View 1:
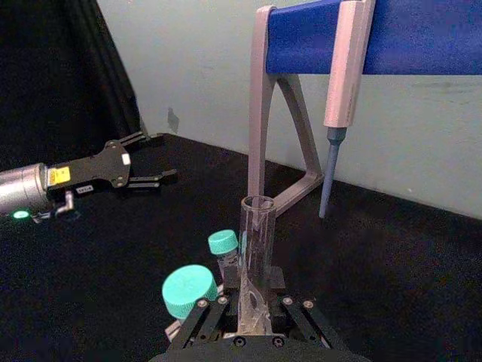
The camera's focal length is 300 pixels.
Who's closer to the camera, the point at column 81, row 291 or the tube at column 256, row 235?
tube at column 256, row 235
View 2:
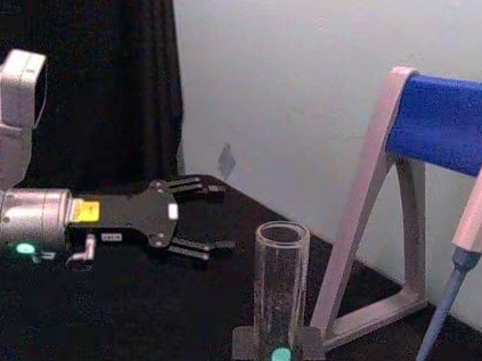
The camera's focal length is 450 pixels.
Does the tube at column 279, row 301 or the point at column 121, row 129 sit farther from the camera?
point at column 121, row 129
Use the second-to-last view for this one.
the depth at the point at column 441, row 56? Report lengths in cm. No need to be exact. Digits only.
22
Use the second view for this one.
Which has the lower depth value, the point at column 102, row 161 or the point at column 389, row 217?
point at column 389, row 217
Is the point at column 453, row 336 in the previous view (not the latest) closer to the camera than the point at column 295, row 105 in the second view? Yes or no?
yes
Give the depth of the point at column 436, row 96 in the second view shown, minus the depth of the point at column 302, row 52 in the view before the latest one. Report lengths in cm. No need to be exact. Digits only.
5
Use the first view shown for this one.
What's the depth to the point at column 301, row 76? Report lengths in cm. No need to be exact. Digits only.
47
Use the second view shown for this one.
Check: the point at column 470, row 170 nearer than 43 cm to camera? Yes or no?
yes
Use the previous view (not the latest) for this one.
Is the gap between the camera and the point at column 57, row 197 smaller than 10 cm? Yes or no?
no
